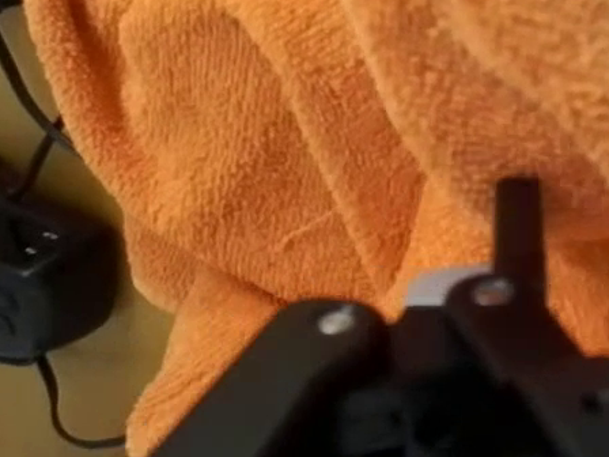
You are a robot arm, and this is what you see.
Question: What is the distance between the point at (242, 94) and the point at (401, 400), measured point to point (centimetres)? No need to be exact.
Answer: ~15 cm.

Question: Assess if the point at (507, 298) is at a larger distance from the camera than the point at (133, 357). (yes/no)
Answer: No.

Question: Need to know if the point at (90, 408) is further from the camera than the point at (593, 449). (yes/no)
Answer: Yes.

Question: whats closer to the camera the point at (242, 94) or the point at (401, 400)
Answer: The point at (401, 400).

